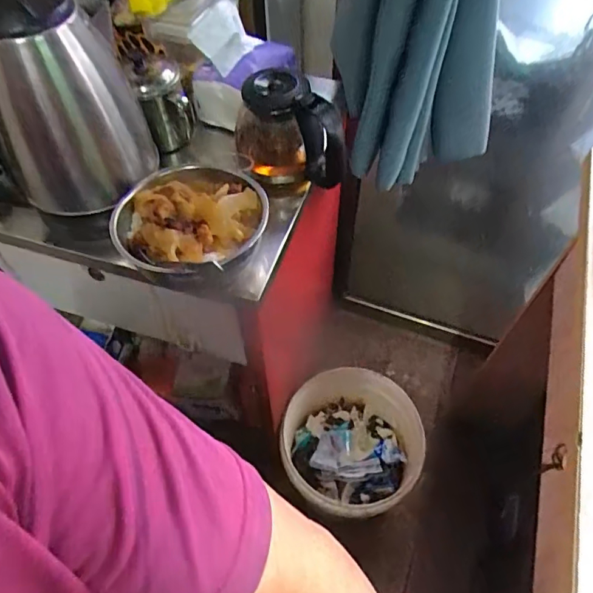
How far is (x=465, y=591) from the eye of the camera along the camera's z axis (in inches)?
36.53

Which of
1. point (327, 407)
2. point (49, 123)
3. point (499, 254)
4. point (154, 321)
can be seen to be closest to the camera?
point (49, 123)

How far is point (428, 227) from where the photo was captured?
1.414 m

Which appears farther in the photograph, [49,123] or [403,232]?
[403,232]

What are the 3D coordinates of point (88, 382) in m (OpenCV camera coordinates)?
(-0.091, 0.037, 0.211)

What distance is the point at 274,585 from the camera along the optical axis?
253mm

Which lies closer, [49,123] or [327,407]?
[49,123]

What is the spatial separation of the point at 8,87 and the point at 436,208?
1129mm

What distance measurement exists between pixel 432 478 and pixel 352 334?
1.335 ft

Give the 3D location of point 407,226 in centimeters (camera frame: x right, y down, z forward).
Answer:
(33.1, -20.8, 142.7)

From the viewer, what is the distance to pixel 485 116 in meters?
0.618

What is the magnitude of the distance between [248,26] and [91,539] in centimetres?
75.4

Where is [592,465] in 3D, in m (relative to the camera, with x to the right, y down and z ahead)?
(0.222, 0.126, 0.361)

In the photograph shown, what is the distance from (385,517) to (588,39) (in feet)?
3.318

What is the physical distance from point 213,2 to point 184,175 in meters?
0.303

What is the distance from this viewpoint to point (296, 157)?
578 millimetres

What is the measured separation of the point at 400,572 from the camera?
1.000 meters

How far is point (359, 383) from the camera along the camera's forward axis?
997mm

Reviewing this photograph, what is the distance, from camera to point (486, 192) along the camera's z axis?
1.287 metres

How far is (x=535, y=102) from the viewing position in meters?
0.988

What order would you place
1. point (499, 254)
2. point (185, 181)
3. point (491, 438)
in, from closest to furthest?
point (185, 181) → point (491, 438) → point (499, 254)

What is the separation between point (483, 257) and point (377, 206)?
1.142 feet

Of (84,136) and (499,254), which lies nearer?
(84,136)
